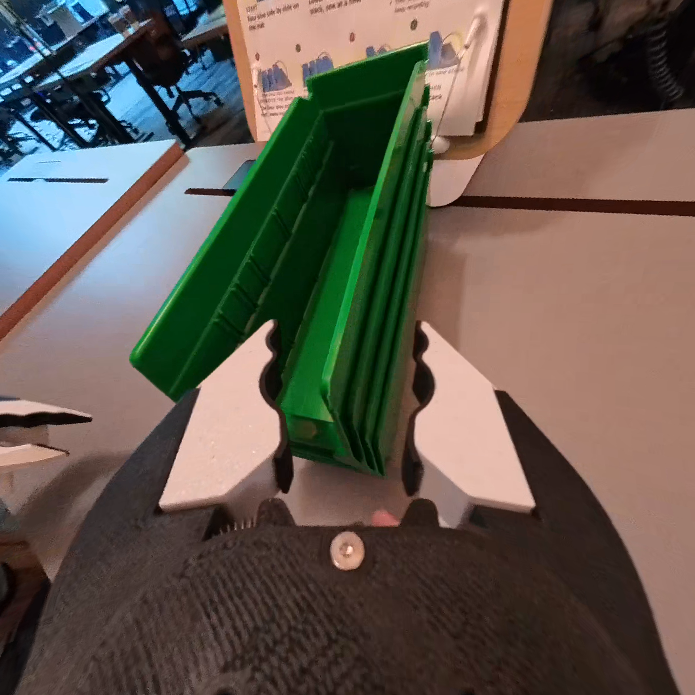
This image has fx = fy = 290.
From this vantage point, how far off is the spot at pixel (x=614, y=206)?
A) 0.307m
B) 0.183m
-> A
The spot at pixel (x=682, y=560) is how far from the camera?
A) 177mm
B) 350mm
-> A
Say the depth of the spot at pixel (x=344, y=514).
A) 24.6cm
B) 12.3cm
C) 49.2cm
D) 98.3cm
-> A
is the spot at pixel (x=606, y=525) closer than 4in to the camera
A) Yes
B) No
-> A
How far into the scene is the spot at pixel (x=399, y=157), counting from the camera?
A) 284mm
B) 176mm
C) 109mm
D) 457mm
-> B
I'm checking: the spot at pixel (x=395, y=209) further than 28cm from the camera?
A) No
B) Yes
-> A
